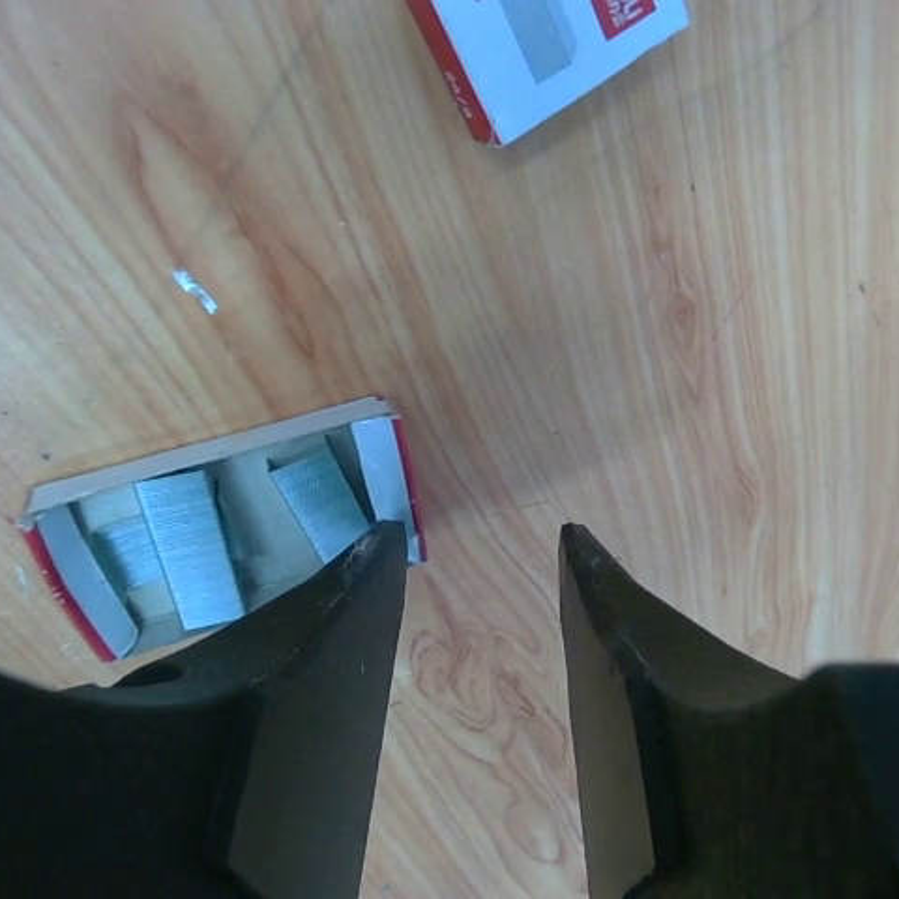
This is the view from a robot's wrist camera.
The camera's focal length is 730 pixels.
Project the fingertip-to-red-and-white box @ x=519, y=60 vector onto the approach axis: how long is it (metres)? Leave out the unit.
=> 0.038
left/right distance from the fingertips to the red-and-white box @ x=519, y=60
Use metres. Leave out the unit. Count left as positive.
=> -0.008
